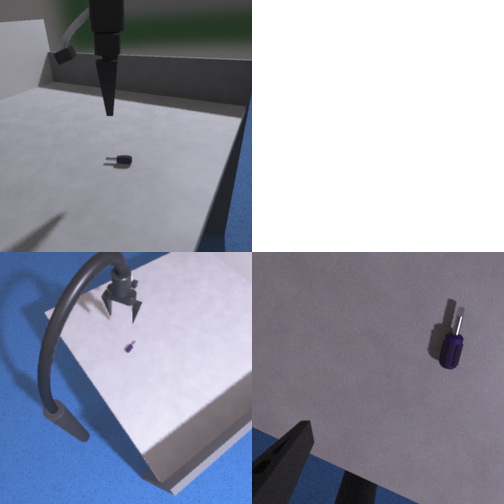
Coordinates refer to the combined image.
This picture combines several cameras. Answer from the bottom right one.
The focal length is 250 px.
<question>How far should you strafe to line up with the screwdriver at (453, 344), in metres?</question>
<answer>Right 0.050m.</answer>
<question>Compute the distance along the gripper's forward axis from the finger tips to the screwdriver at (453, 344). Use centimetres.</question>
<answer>Approx. 16.8cm.</answer>
